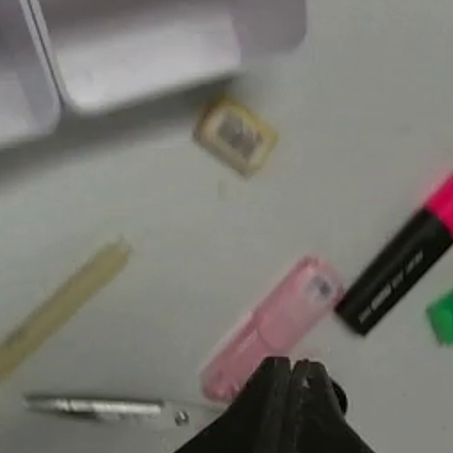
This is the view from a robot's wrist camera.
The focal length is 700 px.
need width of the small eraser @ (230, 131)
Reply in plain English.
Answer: Measured across, the small eraser @ (230, 131) comes to 1.3 inches.
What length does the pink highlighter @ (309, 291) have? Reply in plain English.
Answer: The overall length of the pink highlighter @ (309, 291) works out to 3.5 inches.
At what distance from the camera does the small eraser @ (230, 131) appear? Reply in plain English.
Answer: The image puts the small eraser @ (230, 131) at a depth of 12.5 inches.
